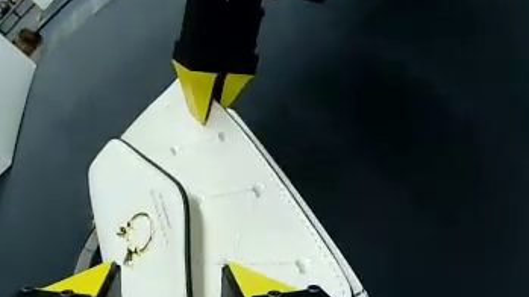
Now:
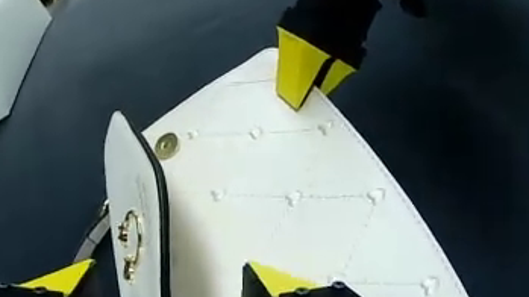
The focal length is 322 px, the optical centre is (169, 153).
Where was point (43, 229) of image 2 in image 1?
[50, 258]
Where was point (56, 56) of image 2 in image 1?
[44, 103]
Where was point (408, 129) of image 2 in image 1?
[337, 110]
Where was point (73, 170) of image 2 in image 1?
[67, 204]
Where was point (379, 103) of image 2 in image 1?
[309, 92]
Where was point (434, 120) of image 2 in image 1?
[364, 95]
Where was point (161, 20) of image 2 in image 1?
[124, 53]
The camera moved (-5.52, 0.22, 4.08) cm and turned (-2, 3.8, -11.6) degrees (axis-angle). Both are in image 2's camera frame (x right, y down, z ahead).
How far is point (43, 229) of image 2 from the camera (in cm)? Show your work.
In image 1: (50, 258)
Lens distortion: too large to triangulate
Estimated depth ≈ 28.8 cm
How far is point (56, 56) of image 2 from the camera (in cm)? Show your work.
In image 1: (44, 103)
Lens distortion: too large to triangulate
Estimated depth ≈ 54.1 cm
